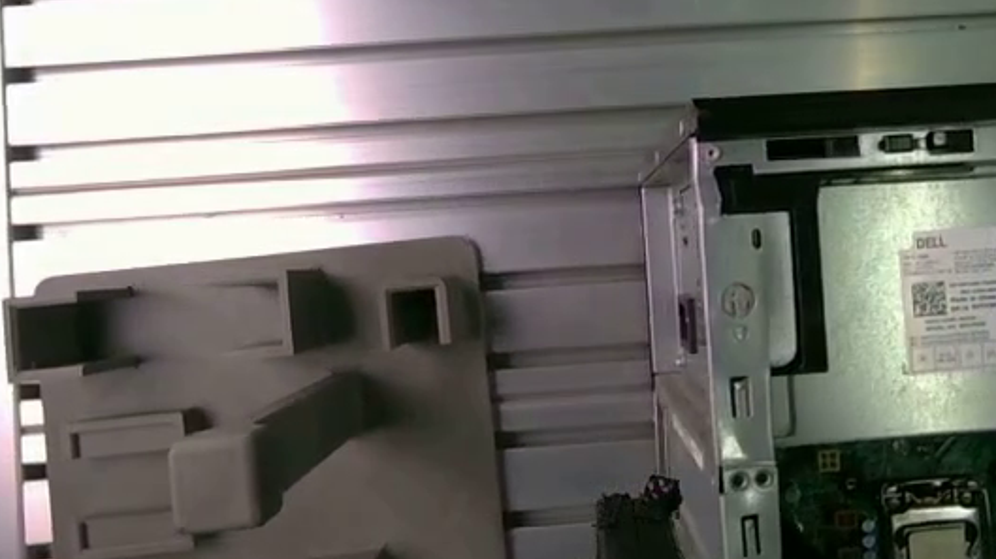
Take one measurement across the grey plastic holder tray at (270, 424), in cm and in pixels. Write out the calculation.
Real size ≈ 21.7 cm
Opposite edges: (52, 486), (494, 441)
Size in pixels = √((494 − 52)² + (486 − 441)²) = 444 px
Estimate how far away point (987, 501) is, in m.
0.360
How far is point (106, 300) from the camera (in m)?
0.362
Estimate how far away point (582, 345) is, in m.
0.373
